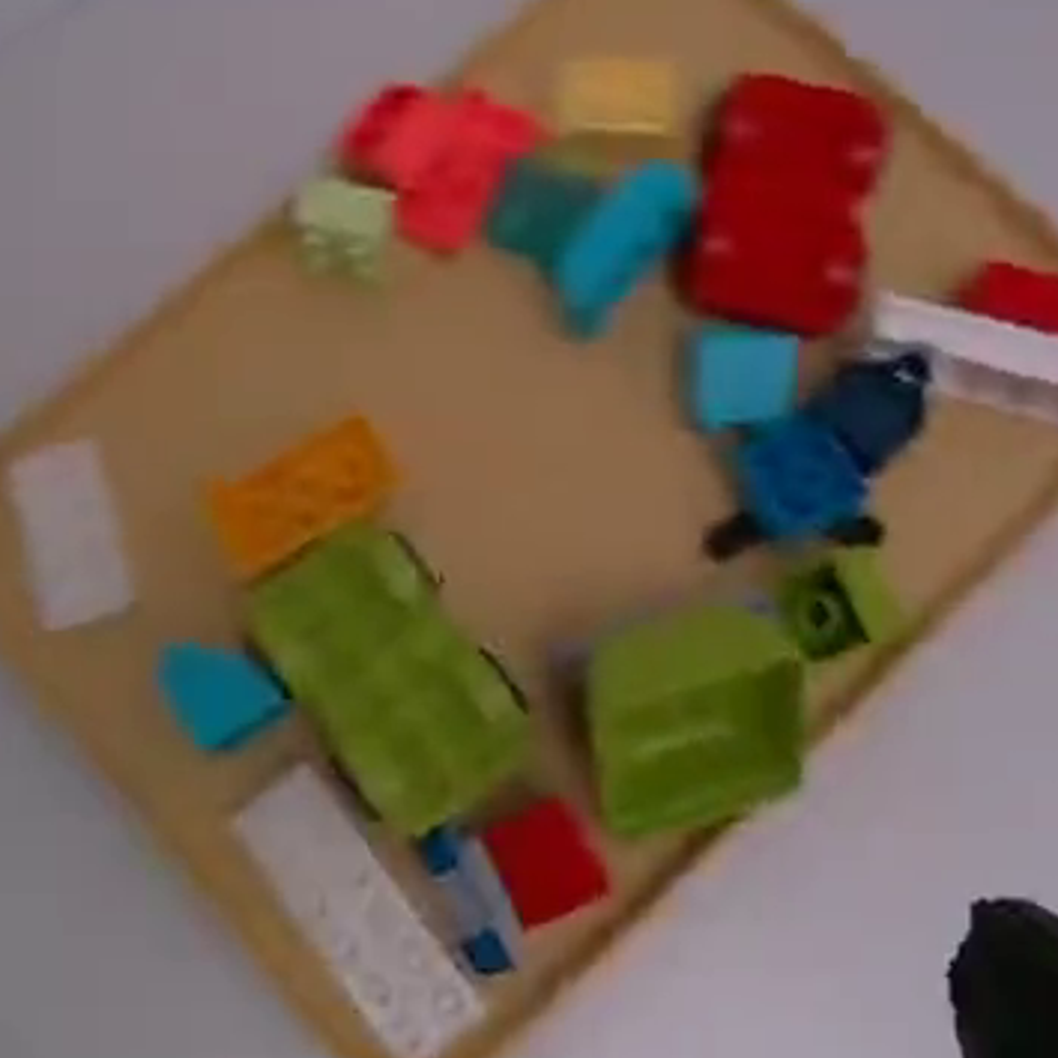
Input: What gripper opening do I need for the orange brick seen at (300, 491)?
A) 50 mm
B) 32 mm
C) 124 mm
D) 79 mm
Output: B
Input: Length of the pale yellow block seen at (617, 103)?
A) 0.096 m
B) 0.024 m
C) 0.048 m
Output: C
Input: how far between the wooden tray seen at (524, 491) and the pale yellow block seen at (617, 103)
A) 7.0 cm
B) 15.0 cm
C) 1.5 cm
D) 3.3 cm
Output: B
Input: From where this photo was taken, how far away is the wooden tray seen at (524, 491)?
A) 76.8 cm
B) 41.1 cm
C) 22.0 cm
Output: B
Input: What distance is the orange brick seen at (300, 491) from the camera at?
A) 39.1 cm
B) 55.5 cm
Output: A
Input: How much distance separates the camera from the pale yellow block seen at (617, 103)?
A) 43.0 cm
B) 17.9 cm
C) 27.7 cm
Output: A
